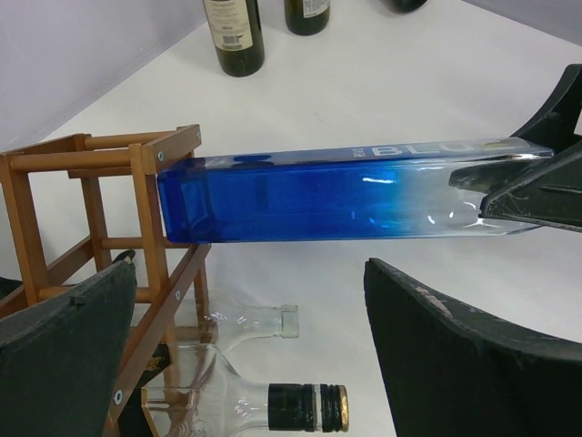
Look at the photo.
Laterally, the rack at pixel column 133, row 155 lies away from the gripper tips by 79 mm to the left.
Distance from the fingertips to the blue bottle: 170 mm.
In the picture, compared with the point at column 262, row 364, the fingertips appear higher.
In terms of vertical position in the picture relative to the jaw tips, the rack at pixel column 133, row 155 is further up.
